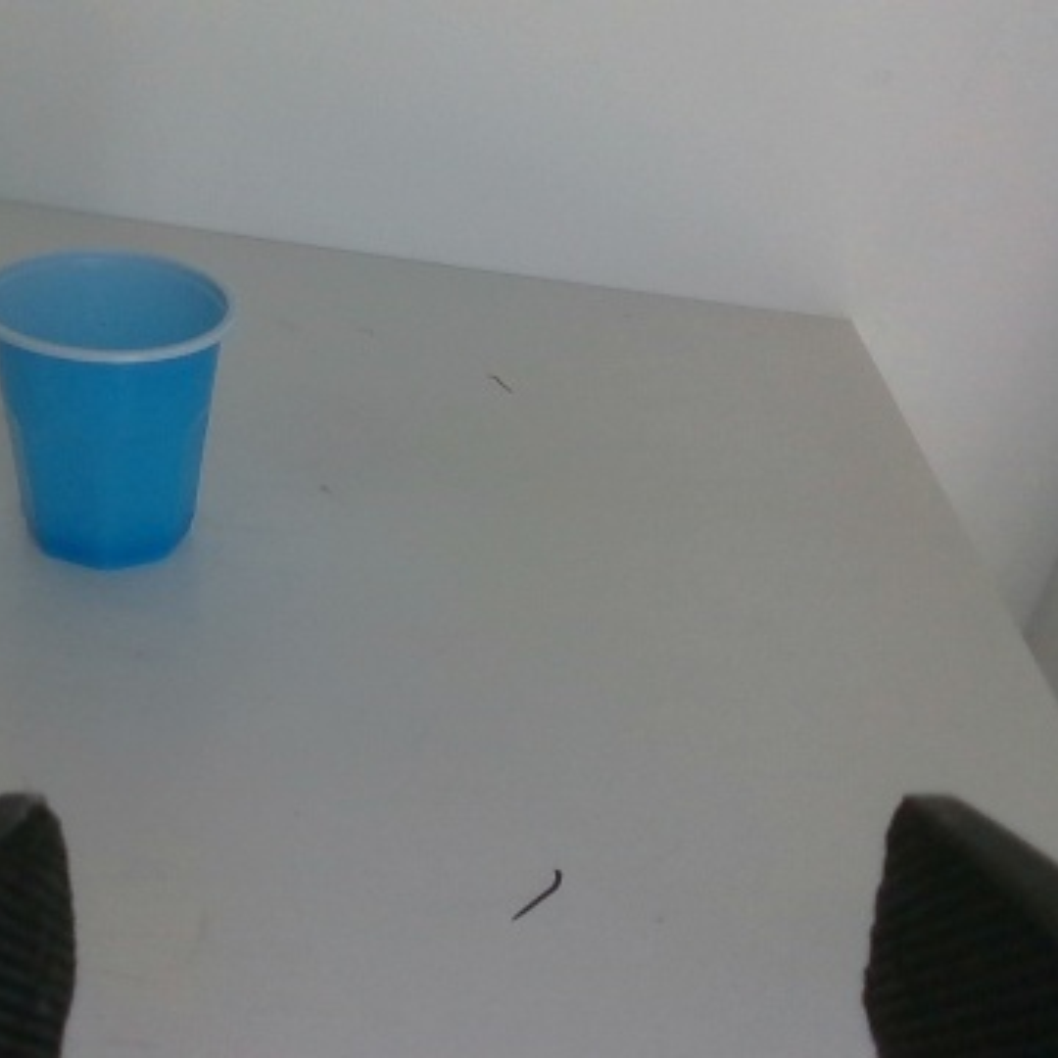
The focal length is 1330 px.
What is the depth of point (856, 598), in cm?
44.3
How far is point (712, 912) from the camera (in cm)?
31.9
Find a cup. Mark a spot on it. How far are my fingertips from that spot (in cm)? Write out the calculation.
Where the fingertips would meet: pixel (485, 880), depth ≈ 11.9 cm
Cup: pixel (107, 321), depth ≈ 39.8 cm
Forward = object depth − fingertip depth = 39.8 − 11.9 = 27.9 cm
Right of the fingertips ≈ -9.8 cm
Down from the fingertips ≈ -9.3 cm
Straight-line distance = √(forward² + right² + down²) = √(27.9² + (-9.8)² + (-9.3)²) = 31.0 cm
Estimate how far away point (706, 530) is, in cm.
46.6
